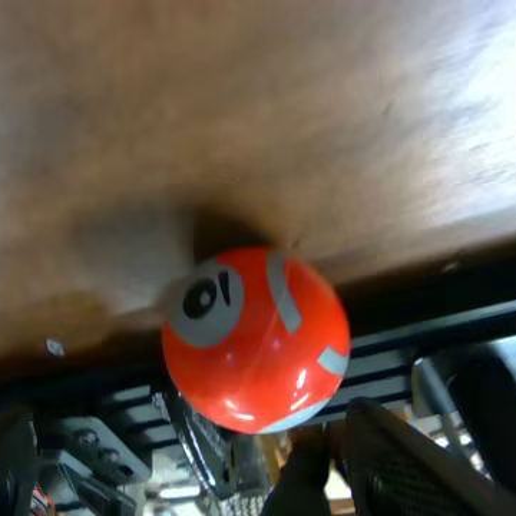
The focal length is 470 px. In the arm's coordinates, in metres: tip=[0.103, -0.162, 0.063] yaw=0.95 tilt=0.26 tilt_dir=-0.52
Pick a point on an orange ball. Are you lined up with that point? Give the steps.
Orange ball: at (255, 330)
Spot straight below the gripper: (188, 210)
Gap right in the picture ≈ 0.018 m
Gap up in the picture ≈ -0.008 m
Picture right, in the arm's axes = (cos(yaw), sin(yaw)) = (cos(0.95), sin(0.95)) = (0.582, 0.813)
Picture up, in the arm's axes = (-sin(yaw), cos(yaw)) = (-0.813, 0.582)
Move = gap right × picture right + gap up × picture up = 0.018 × (0.582, 0.813) + (-0.008) × (-0.813, 0.582) = (0.017, 0.010) m
Goal = tip + move = (0.103, -0.162) + (0.017, 0.010) = (0.120, -0.152) m
Distance to move = √(0.017² + 0.010²) = 0.01972 m
Lined up (within 0.02 m)? 0.01972 < 0.02, so yes
